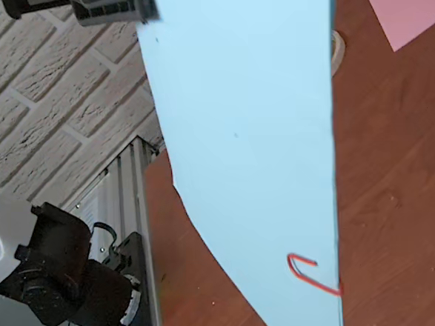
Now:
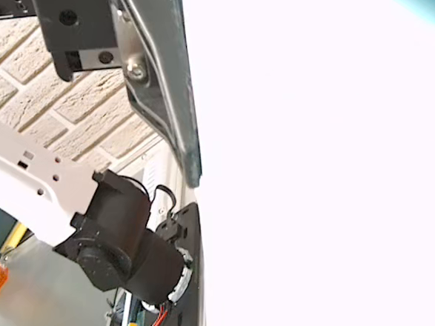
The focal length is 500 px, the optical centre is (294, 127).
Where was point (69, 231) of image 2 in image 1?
[13, 265]
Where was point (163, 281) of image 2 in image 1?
[113, 308]
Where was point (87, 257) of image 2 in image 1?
[33, 290]
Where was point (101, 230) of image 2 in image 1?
[46, 258]
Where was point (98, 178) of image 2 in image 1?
[37, 211]
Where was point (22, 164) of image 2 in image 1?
out of view
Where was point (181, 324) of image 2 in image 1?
out of view
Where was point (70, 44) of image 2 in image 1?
moved
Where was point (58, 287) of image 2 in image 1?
out of view
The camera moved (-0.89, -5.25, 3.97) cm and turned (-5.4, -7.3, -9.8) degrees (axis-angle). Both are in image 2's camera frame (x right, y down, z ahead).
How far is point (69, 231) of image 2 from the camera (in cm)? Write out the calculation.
In image 1: (13, 265)
Lens distortion: small, but non-square pixels can throw off triangulation
Estimated depth ≈ 46.7 cm
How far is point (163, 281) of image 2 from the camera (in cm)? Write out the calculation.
In image 1: (113, 308)
Lens distortion: small, but non-square pixels can throw off triangulation
Estimated depth ≈ 52.2 cm
